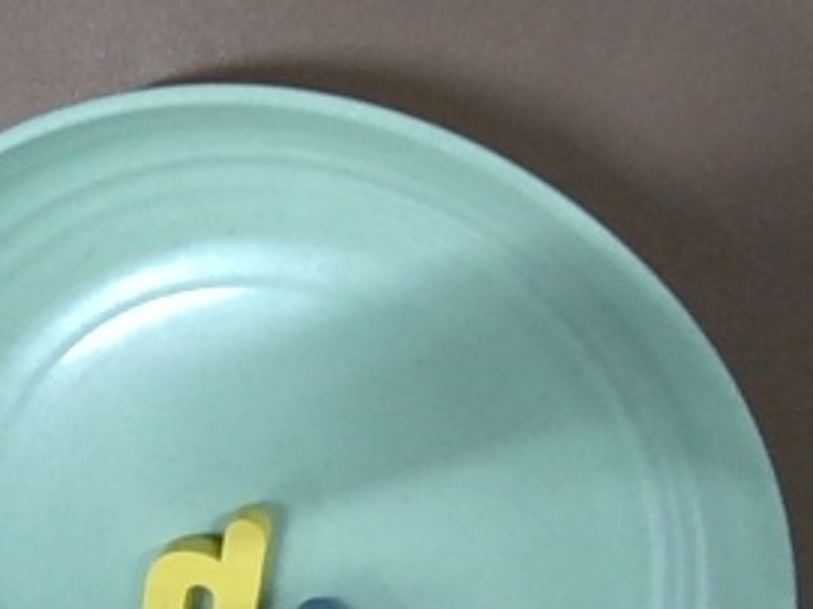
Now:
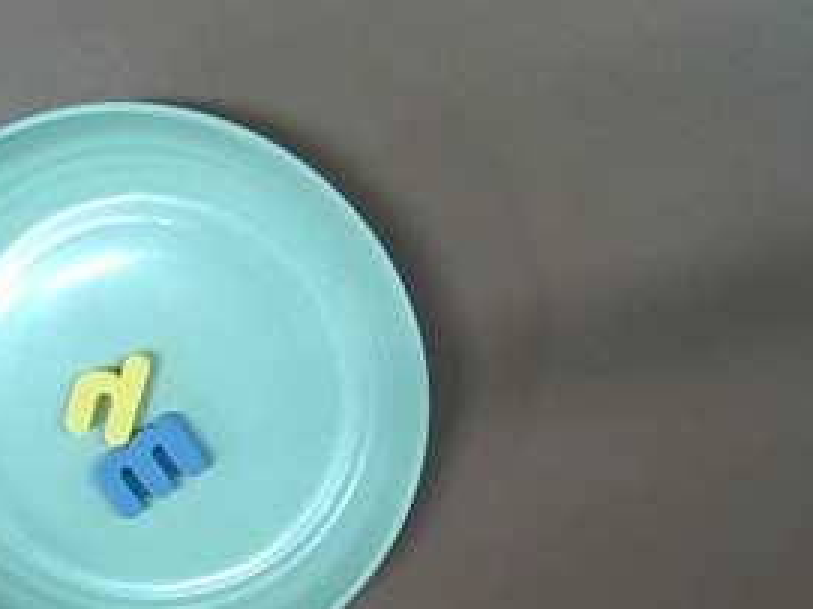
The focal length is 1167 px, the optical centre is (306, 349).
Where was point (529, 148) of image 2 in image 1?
out of view
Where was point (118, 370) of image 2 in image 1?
[217, 543]
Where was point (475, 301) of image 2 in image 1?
out of view
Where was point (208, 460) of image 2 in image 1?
out of view
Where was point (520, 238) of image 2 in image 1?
out of view
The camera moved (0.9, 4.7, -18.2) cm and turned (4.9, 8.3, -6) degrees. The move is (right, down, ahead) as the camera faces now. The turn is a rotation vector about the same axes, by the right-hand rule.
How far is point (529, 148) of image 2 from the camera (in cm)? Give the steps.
Match in image 1: out of view, so can't triangulate
Depth by eye: about 39.5 cm
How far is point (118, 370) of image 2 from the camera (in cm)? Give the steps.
Match in image 1: (217, 543)
Lens distortion: small
Corrected for the turn = (217, 543) rotated by (-4.9, -8.3, 6) degrees = (15, 633)
Disparity in y = 633 - 370 = 263 px
Pixels from centre = 633 - 349 = 284 px
Depth = (focal length * move down - pixels from centre * move ahead) / disparity = (1167 * 4.7 - 284 * (-18.2)) / 263 = (5484.9 - (-5168.8)) / 263 = 10653.7 / 263 = 40.5 cm
